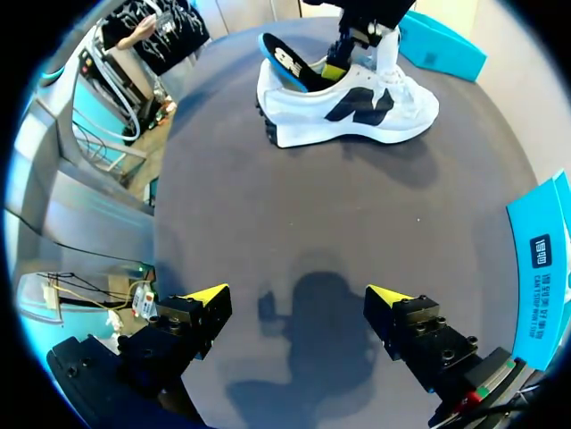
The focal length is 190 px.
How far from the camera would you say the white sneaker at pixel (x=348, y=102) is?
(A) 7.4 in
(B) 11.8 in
(A) 7.4 in
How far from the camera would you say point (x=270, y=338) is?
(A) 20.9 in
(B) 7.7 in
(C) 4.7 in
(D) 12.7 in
(B) 7.7 in
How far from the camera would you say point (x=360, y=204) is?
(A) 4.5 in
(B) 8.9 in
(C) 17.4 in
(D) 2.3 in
(B) 8.9 in
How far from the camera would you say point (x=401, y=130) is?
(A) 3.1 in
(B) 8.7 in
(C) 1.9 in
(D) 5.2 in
(B) 8.7 in
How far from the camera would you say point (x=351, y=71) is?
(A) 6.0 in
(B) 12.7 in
(A) 6.0 in
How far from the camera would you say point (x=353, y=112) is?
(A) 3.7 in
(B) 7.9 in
(B) 7.9 in
